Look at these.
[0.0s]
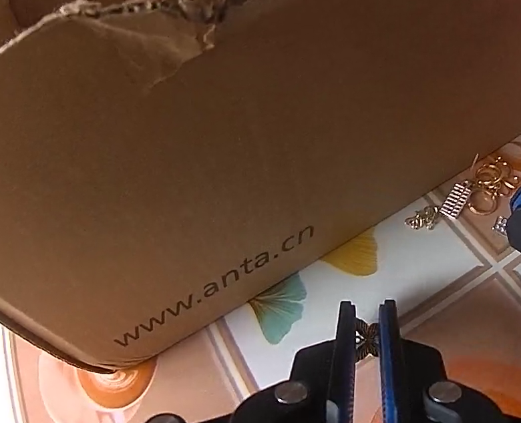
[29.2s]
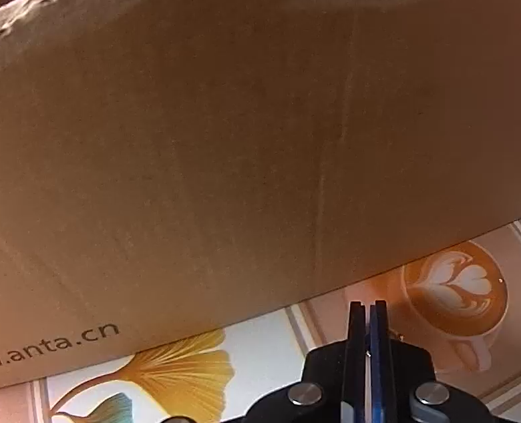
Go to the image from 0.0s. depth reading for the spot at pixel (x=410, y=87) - 10 centimeters
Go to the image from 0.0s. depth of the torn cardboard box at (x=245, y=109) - 9 centimeters
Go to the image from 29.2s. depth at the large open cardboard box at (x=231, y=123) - 7 centimeters
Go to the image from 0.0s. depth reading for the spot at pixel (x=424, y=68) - 10 centimeters
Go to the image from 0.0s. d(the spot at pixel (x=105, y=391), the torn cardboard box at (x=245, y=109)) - 12 centimeters
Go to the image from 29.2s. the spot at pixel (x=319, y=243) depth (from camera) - 11 centimeters
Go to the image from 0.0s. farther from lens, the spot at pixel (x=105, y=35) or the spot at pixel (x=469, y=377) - The spot at pixel (x=469, y=377)
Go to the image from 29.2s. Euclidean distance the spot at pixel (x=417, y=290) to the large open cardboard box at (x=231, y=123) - 9 centimeters
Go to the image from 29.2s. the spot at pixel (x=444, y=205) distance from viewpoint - 12 centimeters
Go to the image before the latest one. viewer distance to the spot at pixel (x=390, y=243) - 15 centimeters
